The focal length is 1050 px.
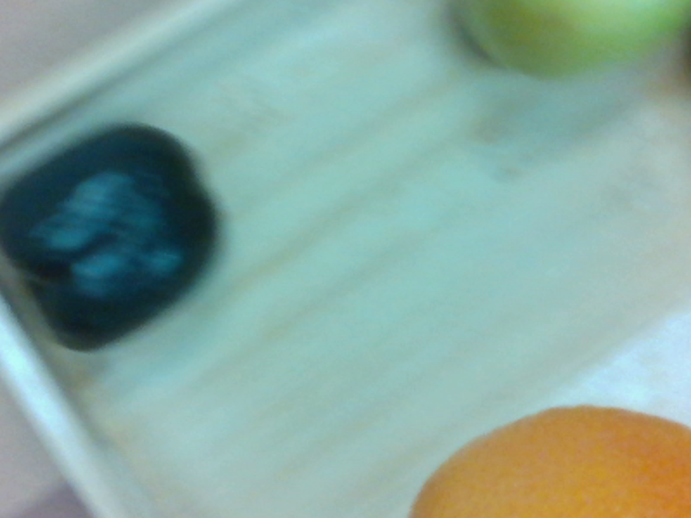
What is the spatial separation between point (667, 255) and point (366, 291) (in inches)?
3.64

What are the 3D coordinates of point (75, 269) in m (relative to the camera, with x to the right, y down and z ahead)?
(-0.068, 0.003, 0.263)

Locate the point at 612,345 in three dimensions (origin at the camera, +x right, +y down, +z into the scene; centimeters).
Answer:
(7.9, 2.6, 32.0)

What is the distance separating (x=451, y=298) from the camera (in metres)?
0.31

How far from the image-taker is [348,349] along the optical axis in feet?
1.00

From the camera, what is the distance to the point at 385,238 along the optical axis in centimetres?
30.6

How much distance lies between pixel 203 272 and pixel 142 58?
63 mm

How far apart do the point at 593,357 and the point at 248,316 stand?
10.3cm

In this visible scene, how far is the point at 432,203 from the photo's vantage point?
309 mm

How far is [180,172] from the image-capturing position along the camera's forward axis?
27.5cm

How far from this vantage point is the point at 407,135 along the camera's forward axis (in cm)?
30.8

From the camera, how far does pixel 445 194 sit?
1.016ft

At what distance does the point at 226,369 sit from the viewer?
0.30 metres

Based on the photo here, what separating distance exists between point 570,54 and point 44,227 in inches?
5.62

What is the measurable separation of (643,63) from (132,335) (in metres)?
0.17

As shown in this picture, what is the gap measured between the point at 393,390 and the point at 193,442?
59 millimetres

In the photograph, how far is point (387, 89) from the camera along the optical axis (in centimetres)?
30.7

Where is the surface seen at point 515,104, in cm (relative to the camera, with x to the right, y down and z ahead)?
(5.1, -4.6, 31.4)
